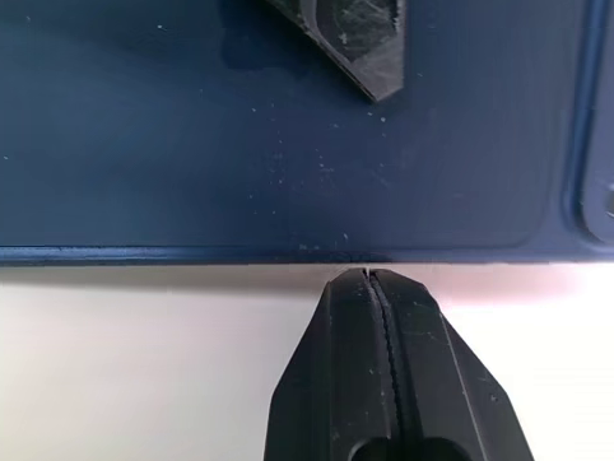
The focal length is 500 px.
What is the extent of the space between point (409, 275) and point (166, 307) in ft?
0.156

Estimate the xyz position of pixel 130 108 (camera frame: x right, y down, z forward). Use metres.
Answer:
(-0.029, -0.020, 0.084)

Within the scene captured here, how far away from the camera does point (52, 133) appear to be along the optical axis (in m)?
0.083

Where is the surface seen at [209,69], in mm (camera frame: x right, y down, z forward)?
(-16, -27, 85)

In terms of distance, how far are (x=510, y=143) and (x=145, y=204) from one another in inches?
2.79

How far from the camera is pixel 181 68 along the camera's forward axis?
0.085 metres

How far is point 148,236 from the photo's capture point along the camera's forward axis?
88 mm

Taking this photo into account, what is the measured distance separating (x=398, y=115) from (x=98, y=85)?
0.170 feet

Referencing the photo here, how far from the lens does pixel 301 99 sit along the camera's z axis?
0.089 metres

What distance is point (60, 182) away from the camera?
84mm

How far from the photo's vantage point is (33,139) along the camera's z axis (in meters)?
0.083

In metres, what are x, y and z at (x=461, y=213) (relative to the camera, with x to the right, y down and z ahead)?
(0.031, -0.003, 0.099)

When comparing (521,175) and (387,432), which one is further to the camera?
(521,175)

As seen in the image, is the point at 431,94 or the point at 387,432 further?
the point at 431,94

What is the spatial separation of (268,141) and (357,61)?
0.067 ft

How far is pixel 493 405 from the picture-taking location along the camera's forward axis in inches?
2.49

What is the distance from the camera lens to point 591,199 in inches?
4.11

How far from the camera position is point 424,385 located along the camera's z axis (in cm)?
6.1

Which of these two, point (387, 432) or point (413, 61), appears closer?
point (387, 432)

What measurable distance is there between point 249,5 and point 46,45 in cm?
3.3

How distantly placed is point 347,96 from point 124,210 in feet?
0.143
